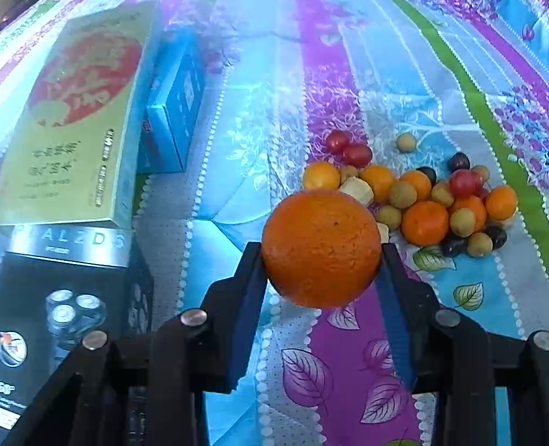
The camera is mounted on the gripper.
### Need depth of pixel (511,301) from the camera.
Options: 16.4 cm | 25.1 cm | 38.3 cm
25.1 cm

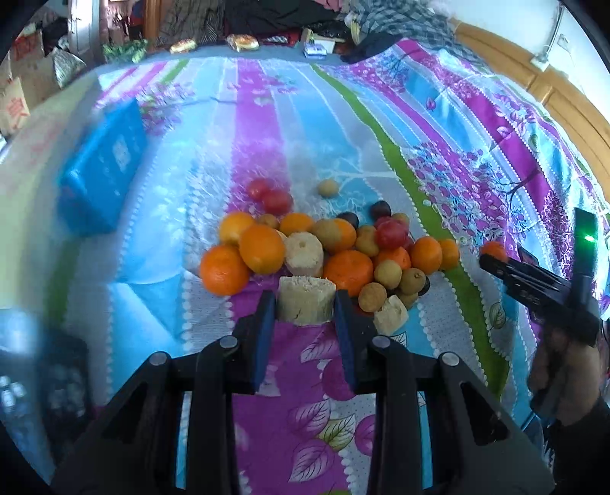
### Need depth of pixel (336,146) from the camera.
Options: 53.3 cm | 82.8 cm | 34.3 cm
34.3 cm

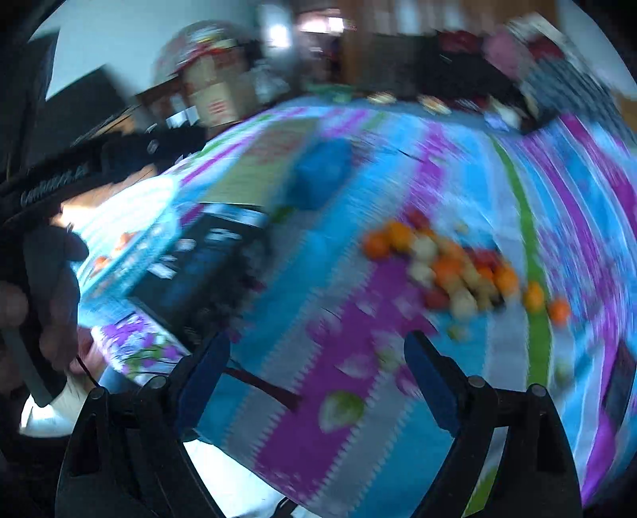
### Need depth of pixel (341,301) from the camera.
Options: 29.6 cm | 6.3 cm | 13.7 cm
29.6 cm

